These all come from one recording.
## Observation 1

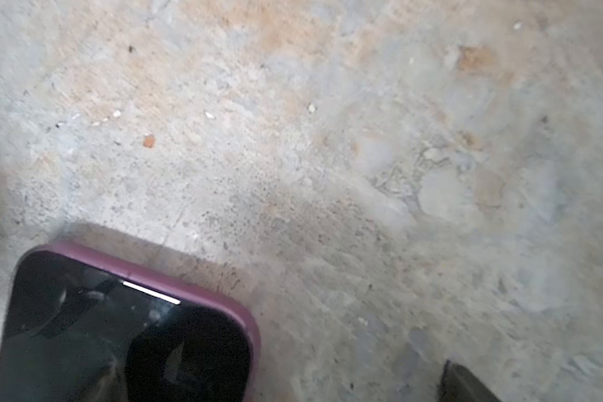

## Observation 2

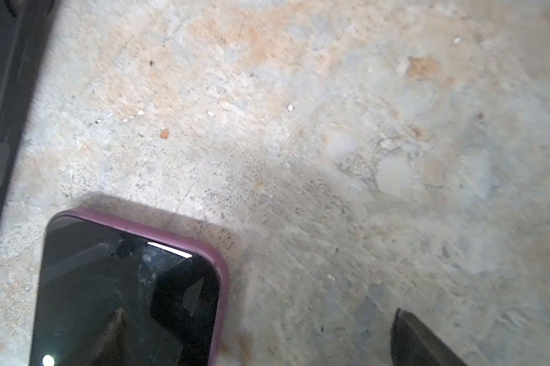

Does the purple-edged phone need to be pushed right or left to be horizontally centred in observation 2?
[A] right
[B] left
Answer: A
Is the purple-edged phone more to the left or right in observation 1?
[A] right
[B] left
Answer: B
